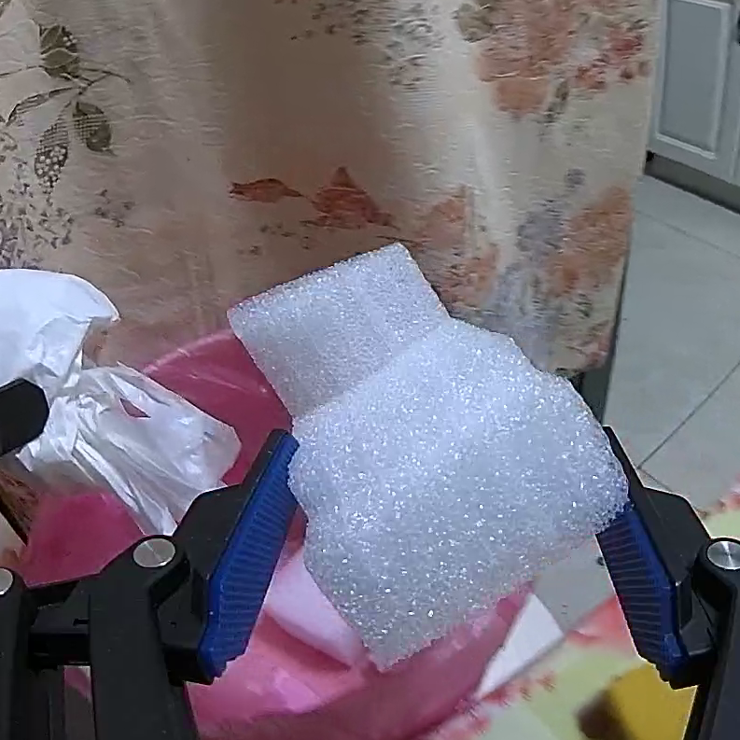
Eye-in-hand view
The foam block located at (449,468) has a width of 5.2 cm.
From the viewpoint of this photo, the foam block located at (449,468) is 9.2 cm away.
